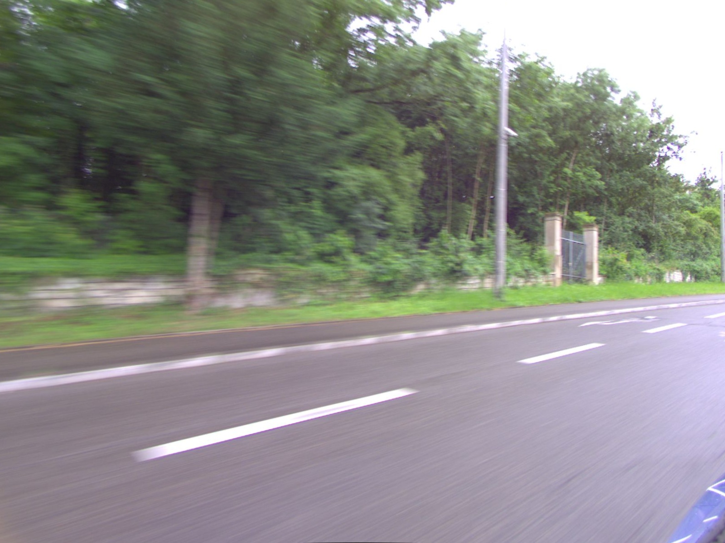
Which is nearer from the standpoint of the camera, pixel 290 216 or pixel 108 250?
pixel 108 250

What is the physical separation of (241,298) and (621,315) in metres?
12.4

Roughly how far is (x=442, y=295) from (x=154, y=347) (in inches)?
431

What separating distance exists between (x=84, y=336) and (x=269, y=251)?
5.86 m

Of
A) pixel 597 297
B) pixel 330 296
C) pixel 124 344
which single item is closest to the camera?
pixel 124 344

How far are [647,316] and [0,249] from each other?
1800 centimetres

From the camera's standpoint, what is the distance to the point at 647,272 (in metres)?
31.2

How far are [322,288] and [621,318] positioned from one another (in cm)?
936

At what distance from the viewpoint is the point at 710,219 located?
46526 millimetres

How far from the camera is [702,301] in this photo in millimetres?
21047

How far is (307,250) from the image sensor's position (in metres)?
16.0

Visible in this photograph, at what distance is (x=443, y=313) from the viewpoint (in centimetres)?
1404

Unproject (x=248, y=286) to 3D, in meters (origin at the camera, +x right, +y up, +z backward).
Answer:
(-3.12, -0.38, -12.35)

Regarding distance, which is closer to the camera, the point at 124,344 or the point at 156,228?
the point at 124,344

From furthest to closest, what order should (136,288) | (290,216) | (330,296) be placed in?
(290,216)
(330,296)
(136,288)

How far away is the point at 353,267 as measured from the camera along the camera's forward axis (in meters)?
14.5

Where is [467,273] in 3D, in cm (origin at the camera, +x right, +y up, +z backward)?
(430, -7, -1841)

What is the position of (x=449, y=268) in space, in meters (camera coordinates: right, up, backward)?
(3.37, 0.12, -17.50)

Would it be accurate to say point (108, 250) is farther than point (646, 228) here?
No

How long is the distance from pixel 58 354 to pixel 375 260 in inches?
390

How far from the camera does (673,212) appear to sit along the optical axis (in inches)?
1634

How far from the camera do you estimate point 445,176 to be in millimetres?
28663

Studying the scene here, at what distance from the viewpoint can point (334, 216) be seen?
16256mm
